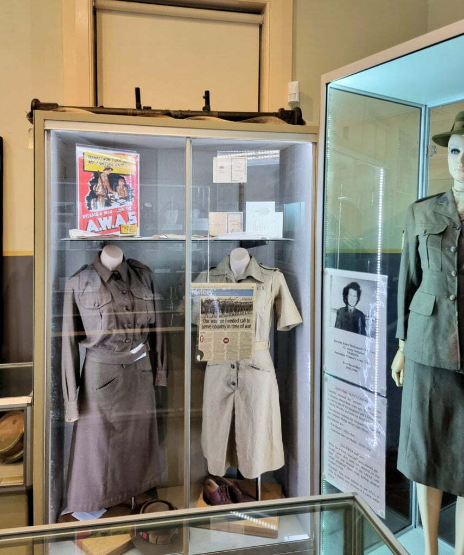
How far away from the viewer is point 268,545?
0.98 meters

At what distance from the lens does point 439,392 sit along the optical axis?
5.33ft

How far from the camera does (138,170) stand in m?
2.19

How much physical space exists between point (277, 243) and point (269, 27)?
4.28 feet

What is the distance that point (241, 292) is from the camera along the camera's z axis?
226 centimetres

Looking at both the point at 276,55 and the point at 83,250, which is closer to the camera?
the point at 83,250

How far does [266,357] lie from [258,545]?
1.32m

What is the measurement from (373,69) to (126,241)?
131cm

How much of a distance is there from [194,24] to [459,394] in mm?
2368

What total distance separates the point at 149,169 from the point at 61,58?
2.99 feet

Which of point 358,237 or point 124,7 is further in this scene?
point 124,7

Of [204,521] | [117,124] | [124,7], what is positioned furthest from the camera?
[124,7]

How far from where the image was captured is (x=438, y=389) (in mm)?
1627

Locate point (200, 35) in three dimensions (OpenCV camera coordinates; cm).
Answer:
(-18, -140, 268)

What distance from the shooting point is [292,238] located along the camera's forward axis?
233 centimetres

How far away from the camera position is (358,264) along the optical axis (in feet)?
6.61

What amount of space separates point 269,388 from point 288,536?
128 centimetres

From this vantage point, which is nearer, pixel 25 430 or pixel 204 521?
pixel 204 521

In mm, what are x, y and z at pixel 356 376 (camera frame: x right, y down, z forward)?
(546, 434, 2025)

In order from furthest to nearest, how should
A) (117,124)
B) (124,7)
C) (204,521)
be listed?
(124,7), (117,124), (204,521)

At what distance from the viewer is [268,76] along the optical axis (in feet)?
8.79

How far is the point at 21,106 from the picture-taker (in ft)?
8.20

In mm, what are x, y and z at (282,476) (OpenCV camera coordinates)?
(269, 1059, 2463)
